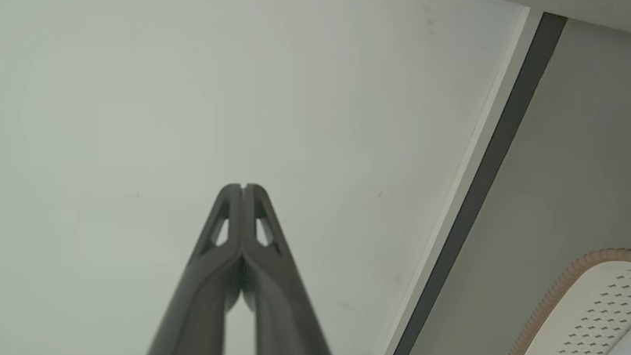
Of the two, pixel x=435, y=104 and pixel x=128, y=87, which one is farther back? Answer: pixel x=435, y=104
what is distance between pixel x=340, y=84 and pixel x=435, y=104
(in mm) A rough figure will do. Answer: 156 mm
is the camera less than 870 mm away from pixel x=340, y=84
(yes/no) Answer: yes
Compute the norm of the vector from pixel x=269, y=47 to pixel x=454, y=327. (in mm) A rough figure will do. Answer: 650 mm
Which object lies further away from the lens, pixel x=287, y=174 or pixel x=269, y=47? Answer: pixel x=287, y=174
Please tell me the depth of pixel x=454, y=327 as seen from the camera. (in mm) A rough figure will do. Answer: 806 mm
